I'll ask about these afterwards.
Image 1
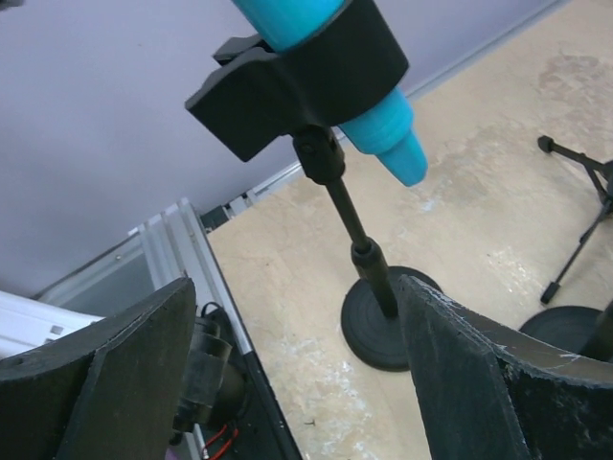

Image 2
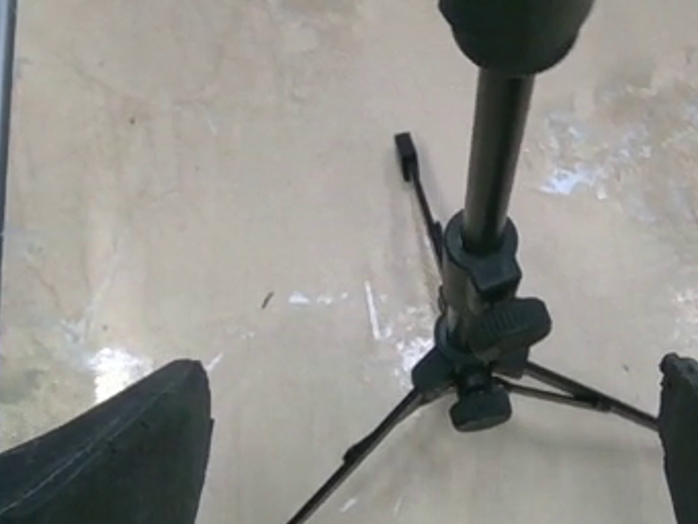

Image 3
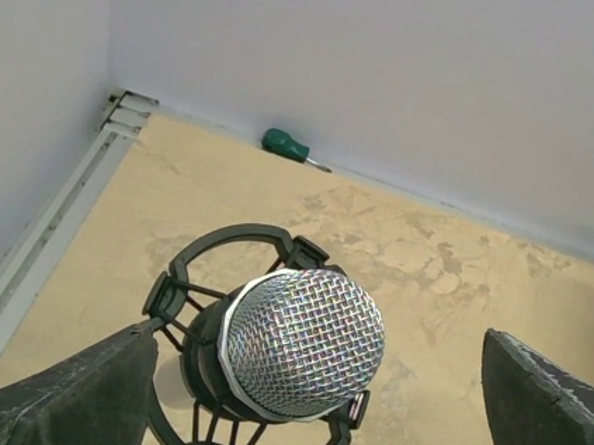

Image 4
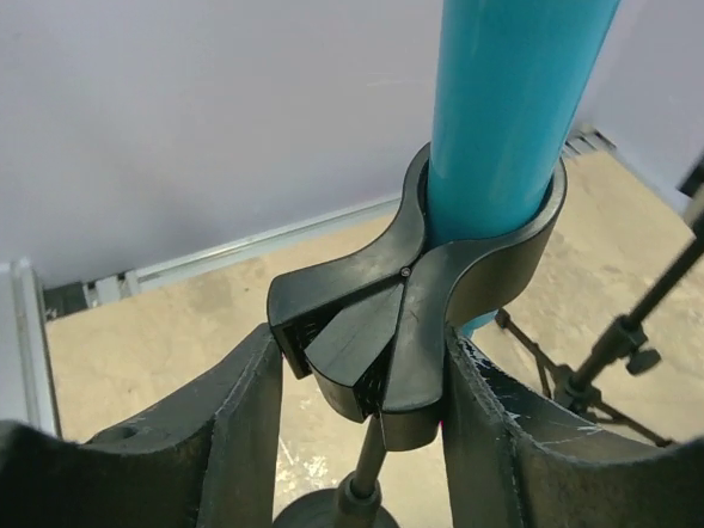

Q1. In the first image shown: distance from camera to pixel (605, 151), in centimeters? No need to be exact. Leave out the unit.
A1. 45

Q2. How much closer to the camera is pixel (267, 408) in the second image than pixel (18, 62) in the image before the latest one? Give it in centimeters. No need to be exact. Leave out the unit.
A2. 17

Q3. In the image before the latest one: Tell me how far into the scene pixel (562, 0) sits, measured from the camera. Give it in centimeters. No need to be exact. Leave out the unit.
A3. 58

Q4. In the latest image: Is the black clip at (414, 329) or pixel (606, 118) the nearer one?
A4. black clip at (414, 329)

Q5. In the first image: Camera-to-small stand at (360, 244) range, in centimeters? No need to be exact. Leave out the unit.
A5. 30

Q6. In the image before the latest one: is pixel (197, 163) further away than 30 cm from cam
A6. Yes

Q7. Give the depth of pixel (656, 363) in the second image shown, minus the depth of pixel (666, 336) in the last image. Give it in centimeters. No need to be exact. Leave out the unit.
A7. -15

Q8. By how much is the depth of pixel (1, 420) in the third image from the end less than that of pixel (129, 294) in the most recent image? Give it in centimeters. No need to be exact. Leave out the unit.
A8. 15

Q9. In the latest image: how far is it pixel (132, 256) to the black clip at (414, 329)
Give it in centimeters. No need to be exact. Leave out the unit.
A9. 51

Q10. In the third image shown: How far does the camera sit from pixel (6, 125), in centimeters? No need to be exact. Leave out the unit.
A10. 56

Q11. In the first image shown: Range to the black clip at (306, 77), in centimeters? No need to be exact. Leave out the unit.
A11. 16

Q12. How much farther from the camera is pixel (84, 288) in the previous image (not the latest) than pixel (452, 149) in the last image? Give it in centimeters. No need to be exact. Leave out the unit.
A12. 46

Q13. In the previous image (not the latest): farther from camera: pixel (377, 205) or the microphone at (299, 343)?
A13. pixel (377, 205)

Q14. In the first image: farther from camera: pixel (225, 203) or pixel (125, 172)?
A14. pixel (225, 203)

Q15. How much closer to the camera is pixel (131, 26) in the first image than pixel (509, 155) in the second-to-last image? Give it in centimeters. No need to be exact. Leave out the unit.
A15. 29

